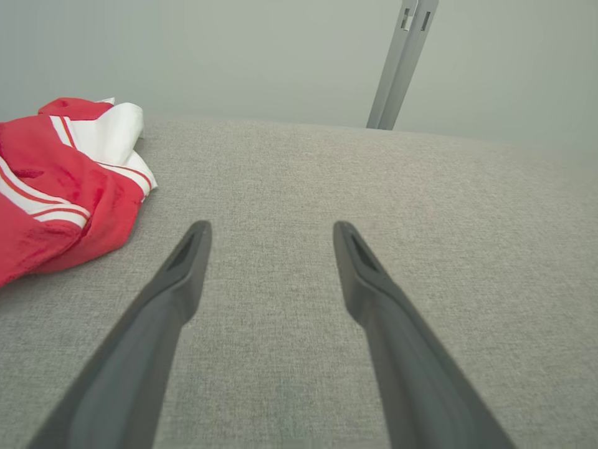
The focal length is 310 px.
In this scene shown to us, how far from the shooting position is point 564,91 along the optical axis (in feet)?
2.516

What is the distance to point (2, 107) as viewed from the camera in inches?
23.04

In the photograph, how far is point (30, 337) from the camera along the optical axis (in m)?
0.147

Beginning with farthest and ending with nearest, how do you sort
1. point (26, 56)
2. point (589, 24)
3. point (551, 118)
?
1. point (551, 118)
2. point (589, 24)
3. point (26, 56)

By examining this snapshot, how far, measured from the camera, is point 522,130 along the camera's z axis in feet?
2.695

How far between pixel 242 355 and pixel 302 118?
63.7cm

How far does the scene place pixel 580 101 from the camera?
79.1 centimetres

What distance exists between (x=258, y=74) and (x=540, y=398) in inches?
25.91

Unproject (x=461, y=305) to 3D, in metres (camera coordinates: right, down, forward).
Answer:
(0.107, 0.053, 0.213)

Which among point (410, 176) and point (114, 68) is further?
point (114, 68)

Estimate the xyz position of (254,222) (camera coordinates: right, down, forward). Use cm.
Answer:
(-3.5, -0.1, 23.6)

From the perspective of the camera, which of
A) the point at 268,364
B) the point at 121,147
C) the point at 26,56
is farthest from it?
the point at 26,56

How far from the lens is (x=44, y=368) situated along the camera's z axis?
0.457 ft

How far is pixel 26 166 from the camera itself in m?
0.208

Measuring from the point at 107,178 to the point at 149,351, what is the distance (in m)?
0.185

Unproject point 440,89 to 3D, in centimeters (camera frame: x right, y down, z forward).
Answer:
(32.7, -31.3, 72.5)

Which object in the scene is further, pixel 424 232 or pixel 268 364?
pixel 424 232

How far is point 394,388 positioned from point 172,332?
2.06 inches

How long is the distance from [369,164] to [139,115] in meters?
0.244

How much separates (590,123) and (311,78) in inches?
29.87

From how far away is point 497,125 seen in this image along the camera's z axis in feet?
2.639

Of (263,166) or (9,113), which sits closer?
(263,166)

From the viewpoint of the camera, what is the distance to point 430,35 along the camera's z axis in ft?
2.119
